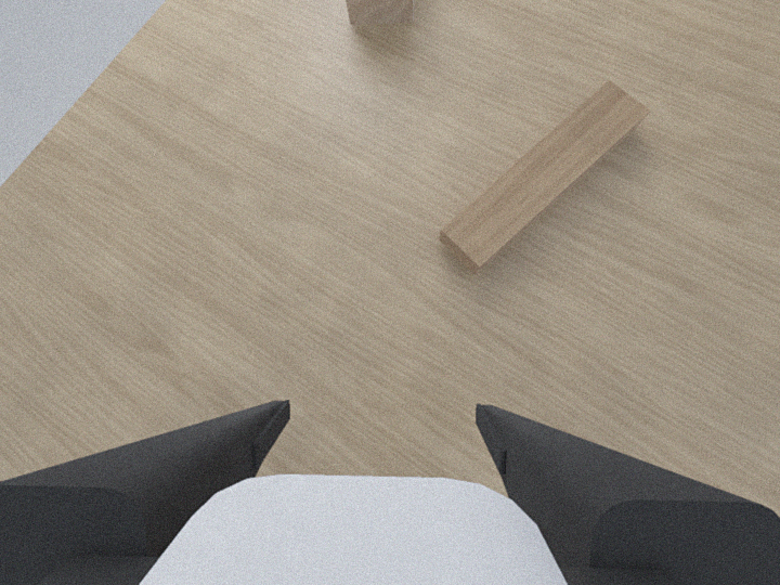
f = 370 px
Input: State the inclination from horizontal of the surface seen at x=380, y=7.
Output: 90°
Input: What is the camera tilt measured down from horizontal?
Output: 76°
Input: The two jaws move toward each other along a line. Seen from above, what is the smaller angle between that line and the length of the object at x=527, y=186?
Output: 43°
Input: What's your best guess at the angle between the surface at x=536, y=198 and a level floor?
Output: 0°
